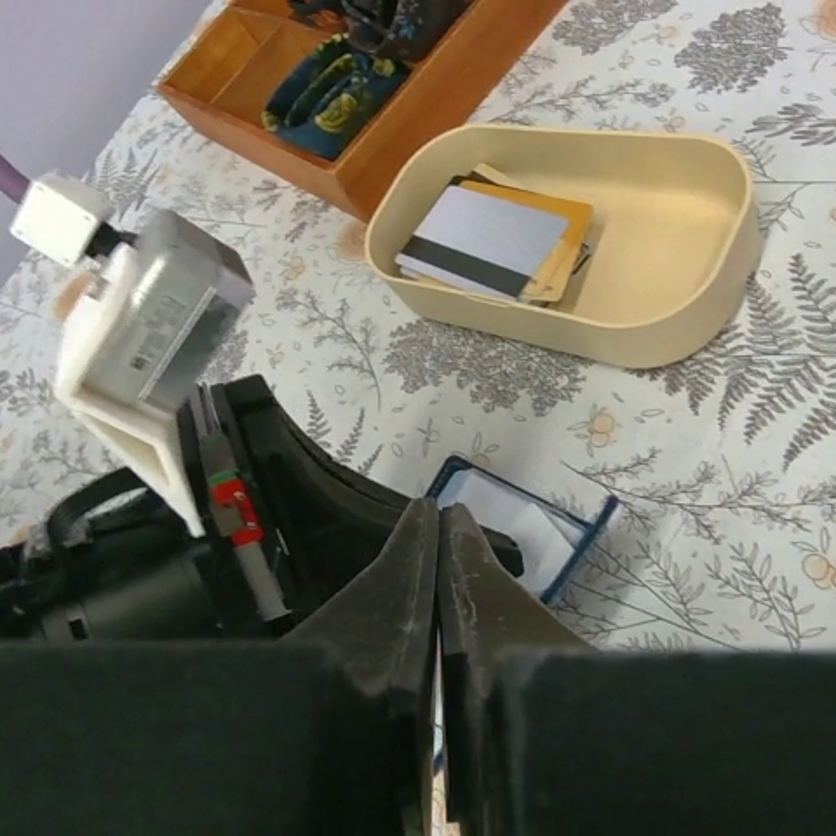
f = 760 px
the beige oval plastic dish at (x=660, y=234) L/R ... right
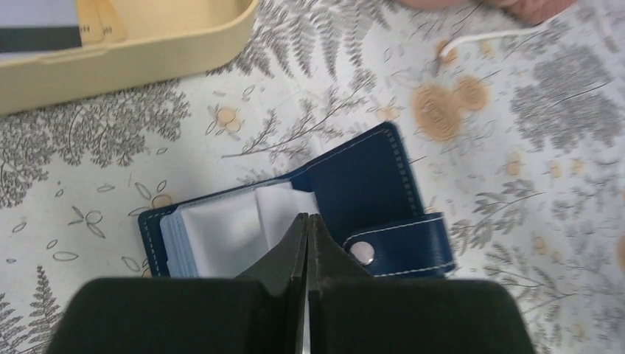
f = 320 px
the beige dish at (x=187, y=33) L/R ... left
